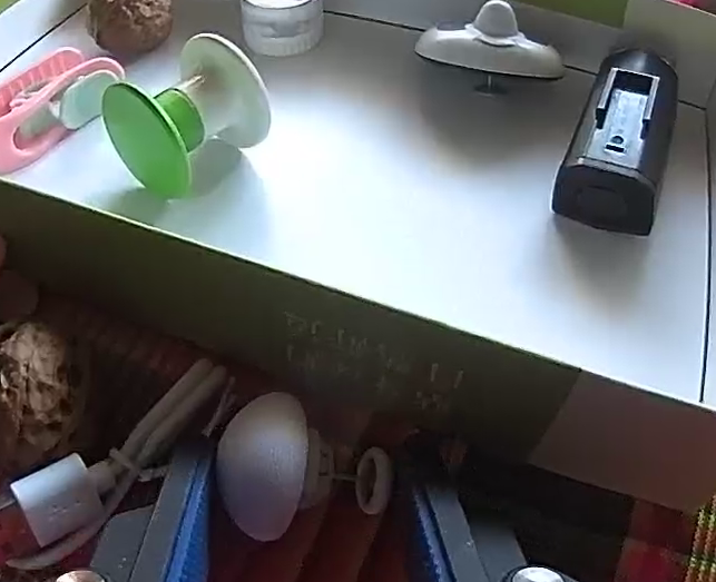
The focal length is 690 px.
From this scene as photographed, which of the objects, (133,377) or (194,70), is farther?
(194,70)

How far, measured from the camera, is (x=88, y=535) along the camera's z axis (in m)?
0.116

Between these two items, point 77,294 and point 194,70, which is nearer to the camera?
point 77,294

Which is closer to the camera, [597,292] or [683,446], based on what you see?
[683,446]

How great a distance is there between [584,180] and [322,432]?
0.087 metres

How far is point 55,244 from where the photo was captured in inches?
5.26

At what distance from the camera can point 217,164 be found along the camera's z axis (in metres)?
0.180

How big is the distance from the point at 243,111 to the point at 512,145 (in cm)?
7.5

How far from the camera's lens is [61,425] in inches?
4.47

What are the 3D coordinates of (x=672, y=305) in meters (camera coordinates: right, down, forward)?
(0.076, 0.004, 0.153)

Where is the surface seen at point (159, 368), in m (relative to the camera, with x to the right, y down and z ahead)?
(-0.042, 0.017, 0.142)

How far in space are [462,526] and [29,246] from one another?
0.355 ft

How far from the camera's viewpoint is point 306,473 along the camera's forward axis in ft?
0.359

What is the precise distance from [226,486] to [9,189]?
7.4 centimetres

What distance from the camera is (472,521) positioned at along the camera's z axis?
0.096 meters

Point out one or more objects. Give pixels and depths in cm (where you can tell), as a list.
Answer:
- open green-sided box (415,338): 11.0 cm
- coiled USB cable (70,489)

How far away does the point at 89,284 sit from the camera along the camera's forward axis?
140 mm

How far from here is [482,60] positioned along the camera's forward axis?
0.183 m
